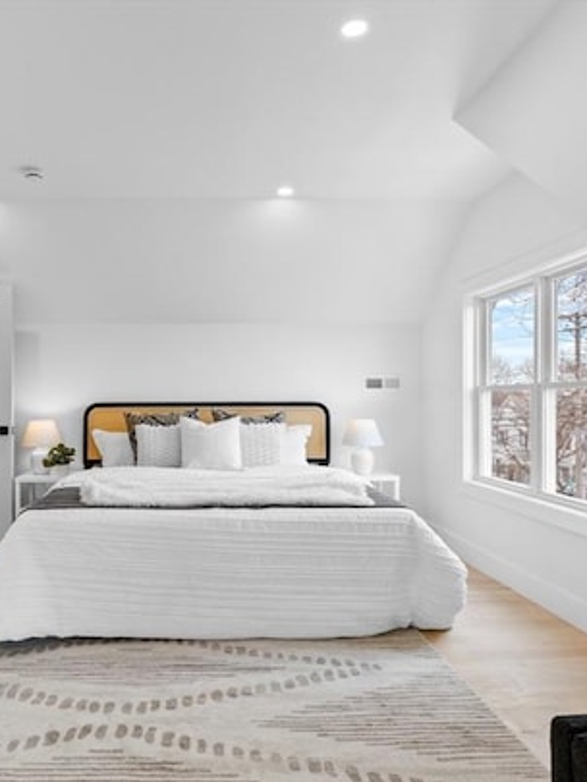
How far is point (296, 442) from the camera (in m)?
5.301
